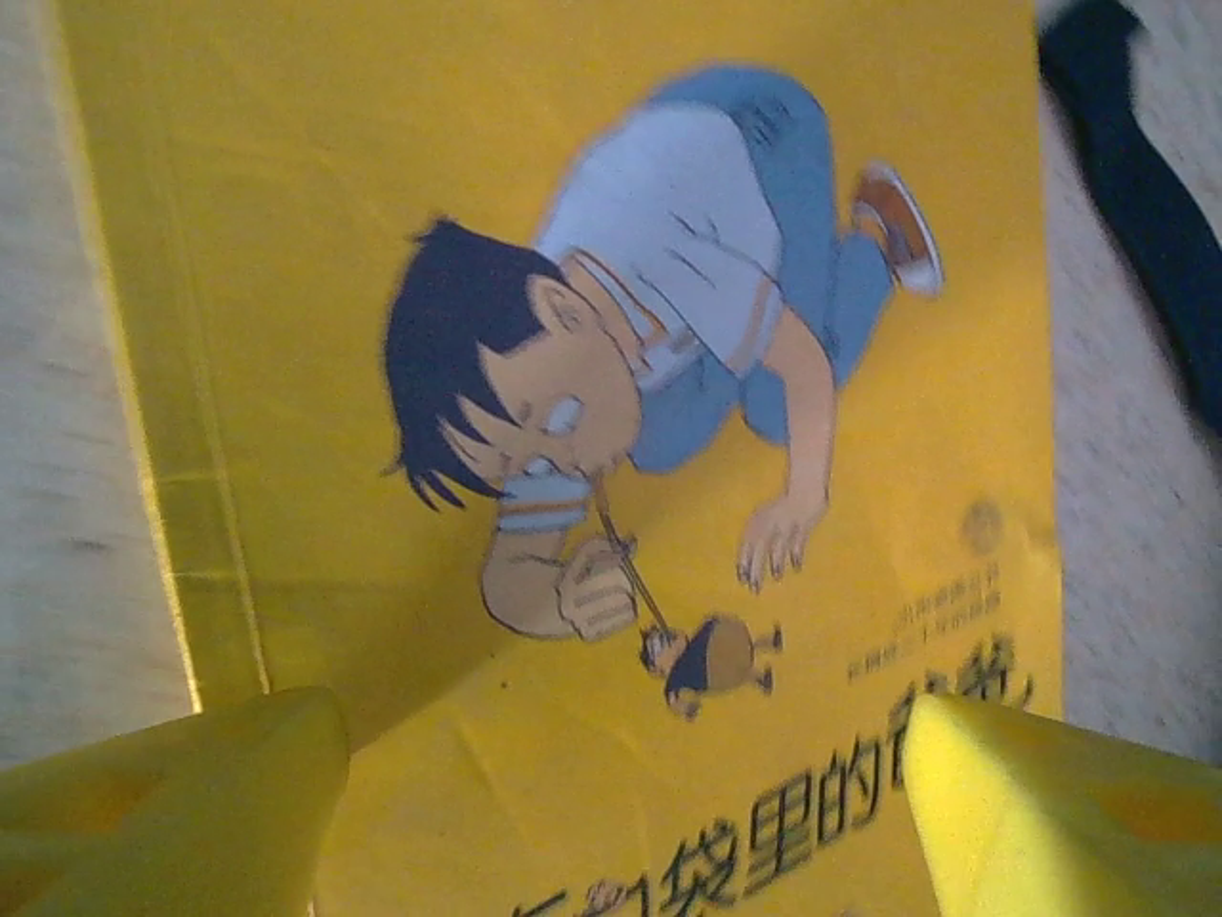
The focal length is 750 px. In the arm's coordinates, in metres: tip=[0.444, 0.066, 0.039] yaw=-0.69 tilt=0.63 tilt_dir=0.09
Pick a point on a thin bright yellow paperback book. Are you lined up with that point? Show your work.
Thin bright yellow paperback book: at (573, 287)
Spot straight below the gripper: (574, 693)
Error right in the image ≈ 0.001 m
Error up in the image ≈ 0.057 m
Image right, in the arm's axes = (cos(yaw), sin(yaw)) = (cos(-0.69), sin(-0.69)) = (0.771, -0.637)
Image up, in the arm's axes = (-sin(yaw), cos(yaw)) = (0.637, 0.771)
Move = error right × image right + error up × image up = 0.001 × (0.771, -0.637) + 0.057 × (0.637, 0.771) = (0.037, 0.043) m
New position = tip + move = (0.444, 0.066) + (0.037, 0.043) = (0.481, 0.109) m
Distance to move = √(0.037² + 0.043²) = 0.057 m
Lined up (within 0.02 m)? 0.057 ≥ 0.02, so no
